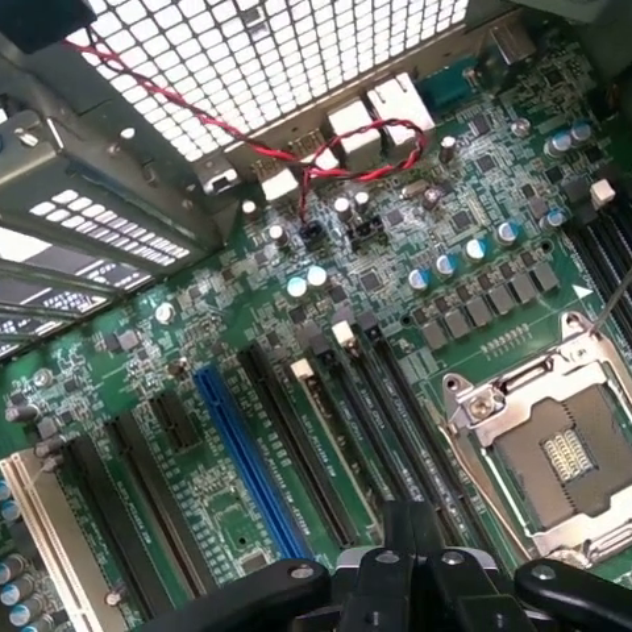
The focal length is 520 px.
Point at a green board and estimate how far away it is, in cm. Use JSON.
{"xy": [232, 302], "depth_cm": 22.0}
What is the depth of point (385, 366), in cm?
21.2
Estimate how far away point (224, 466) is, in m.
0.22
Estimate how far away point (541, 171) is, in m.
0.22
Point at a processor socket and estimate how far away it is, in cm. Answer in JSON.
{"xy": [562, 448], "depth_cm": 21.2}
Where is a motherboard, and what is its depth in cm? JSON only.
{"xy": [395, 345], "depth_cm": 21.7}
